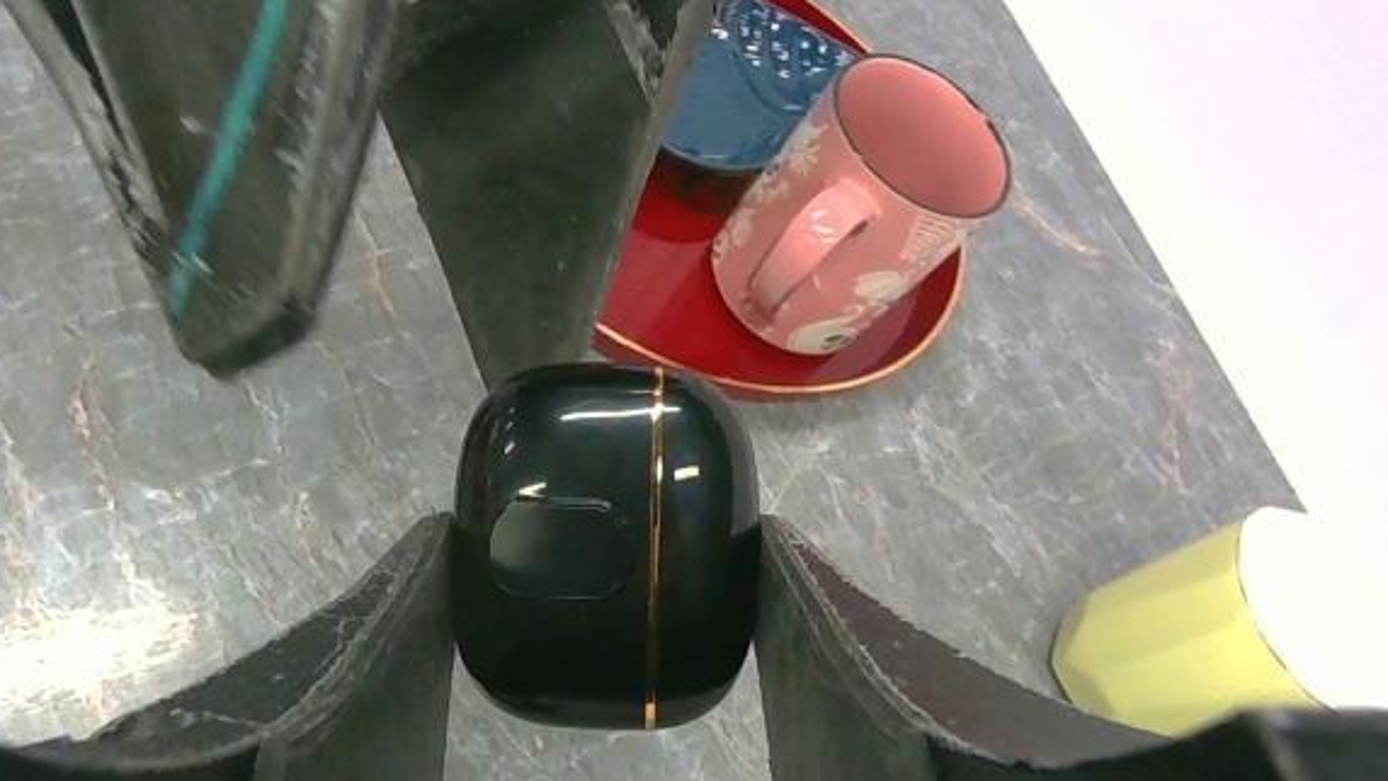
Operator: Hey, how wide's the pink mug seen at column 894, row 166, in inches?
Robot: Something like 3.1 in.
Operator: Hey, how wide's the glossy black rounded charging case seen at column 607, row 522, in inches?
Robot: Something like 1.7 in.
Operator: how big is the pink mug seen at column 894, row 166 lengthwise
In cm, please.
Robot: I'd say 13.7 cm.
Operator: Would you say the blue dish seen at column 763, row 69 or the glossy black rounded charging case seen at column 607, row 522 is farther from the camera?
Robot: I'd go with the blue dish.
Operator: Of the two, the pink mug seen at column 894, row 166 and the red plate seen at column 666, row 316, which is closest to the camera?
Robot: It looks like the pink mug is nearer.
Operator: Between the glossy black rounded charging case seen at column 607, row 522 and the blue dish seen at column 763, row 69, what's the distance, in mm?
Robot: About 455 mm.
